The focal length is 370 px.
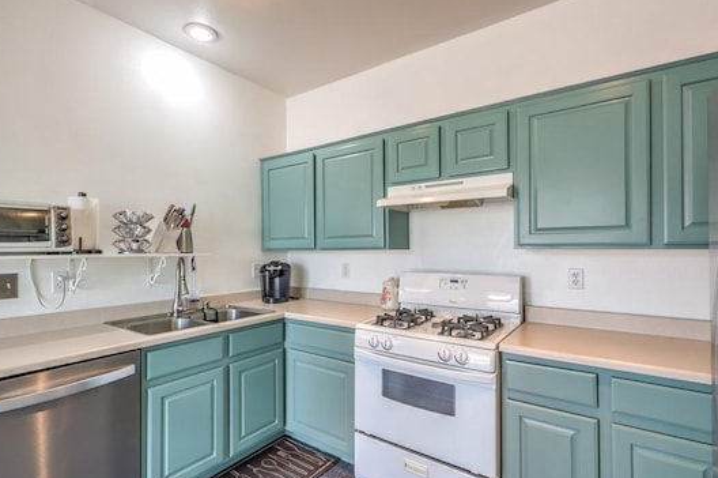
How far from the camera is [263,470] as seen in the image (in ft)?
6.99

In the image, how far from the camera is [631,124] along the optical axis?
1.64 metres

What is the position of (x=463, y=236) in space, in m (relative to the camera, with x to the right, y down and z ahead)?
(0.66, -0.02, 2.35)

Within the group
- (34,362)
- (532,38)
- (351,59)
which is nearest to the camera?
(34,362)

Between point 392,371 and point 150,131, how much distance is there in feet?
6.79

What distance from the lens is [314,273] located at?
3.07 metres

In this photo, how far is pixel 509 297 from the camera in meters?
2.06

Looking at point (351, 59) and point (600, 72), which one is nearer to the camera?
point (600, 72)

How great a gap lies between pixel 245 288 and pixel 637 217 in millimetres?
2496

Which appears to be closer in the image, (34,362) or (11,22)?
(34,362)

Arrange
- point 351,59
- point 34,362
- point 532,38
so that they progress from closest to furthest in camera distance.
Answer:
point 34,362
point 532,38
point 351,59

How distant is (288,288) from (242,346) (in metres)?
0.81

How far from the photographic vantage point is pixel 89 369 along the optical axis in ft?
4.94

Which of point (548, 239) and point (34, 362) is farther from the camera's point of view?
point (548, 239)

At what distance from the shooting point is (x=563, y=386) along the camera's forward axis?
4.94 feet

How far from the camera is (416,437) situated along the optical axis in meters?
1.81

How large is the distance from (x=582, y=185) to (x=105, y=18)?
8.95ft

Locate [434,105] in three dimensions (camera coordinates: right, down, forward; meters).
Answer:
(0.51, -0.90, 2.51)

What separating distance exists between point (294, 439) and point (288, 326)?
30.3 inches

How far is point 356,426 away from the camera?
202 centimetres

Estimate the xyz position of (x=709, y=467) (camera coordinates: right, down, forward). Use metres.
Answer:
(1.18, 0.77, 1.27)

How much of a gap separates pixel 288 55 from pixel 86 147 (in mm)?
1419

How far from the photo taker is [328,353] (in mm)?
2208
